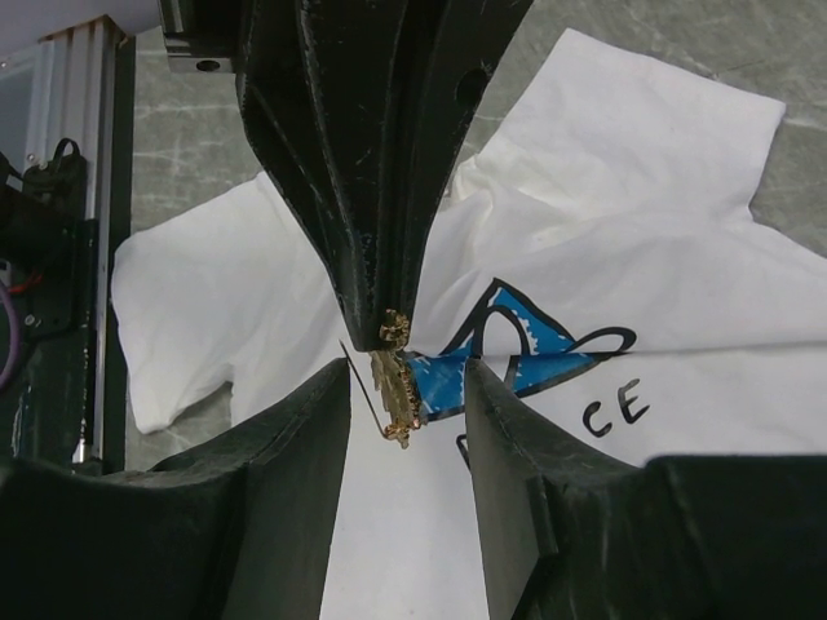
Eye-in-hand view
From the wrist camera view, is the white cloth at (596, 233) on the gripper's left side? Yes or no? No
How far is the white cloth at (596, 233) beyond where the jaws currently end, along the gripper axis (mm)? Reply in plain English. The white cloth at (596, 233) lies ahead of the gripper tips, along the gripper axis, by 183 mm.
